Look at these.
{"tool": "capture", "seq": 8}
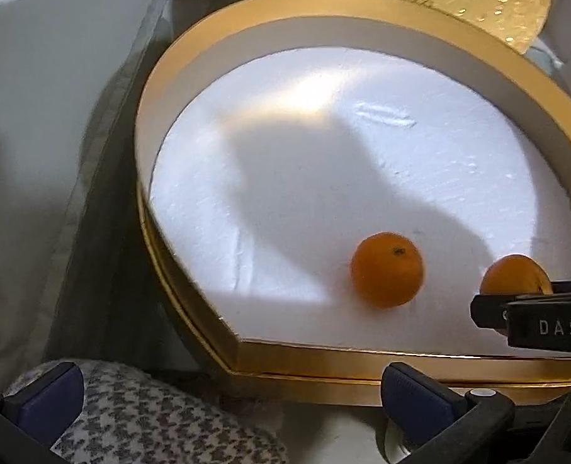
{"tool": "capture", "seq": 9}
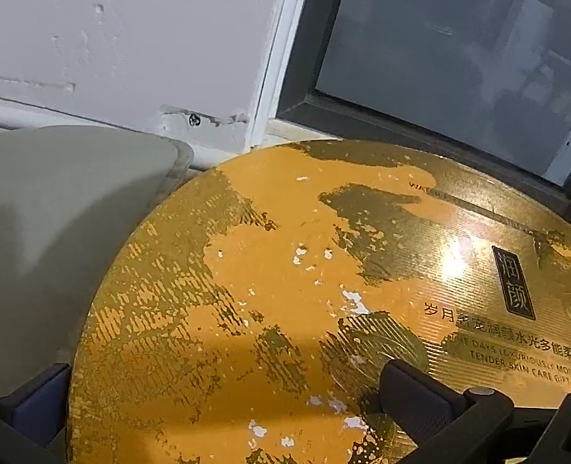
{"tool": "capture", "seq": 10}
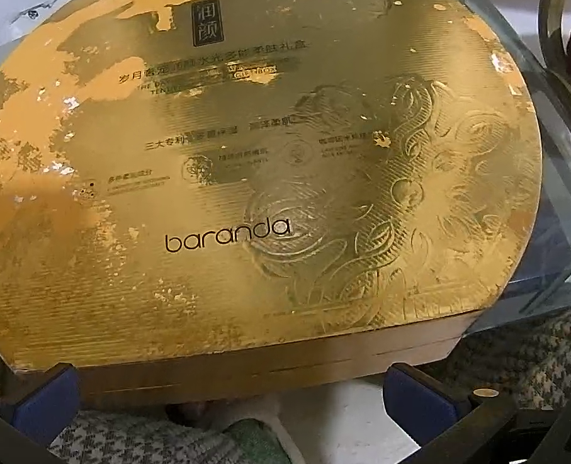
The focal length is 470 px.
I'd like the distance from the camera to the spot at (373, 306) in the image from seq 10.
Approximately 198 mm
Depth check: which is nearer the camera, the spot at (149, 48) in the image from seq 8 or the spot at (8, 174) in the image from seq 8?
The spot at (8, 174) in the image from seq 8
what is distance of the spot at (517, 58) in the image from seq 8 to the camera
Approximately 370 mm
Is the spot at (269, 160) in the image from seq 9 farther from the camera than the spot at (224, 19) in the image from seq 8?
No
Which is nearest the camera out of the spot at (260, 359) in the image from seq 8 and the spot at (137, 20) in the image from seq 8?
The spot at (260, 359) in the image from seq 8
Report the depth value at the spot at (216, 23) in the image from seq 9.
Approximately 426 mm
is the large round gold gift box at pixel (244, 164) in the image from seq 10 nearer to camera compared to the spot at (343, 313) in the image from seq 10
No
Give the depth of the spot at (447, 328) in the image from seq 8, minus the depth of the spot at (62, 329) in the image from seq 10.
81 mm
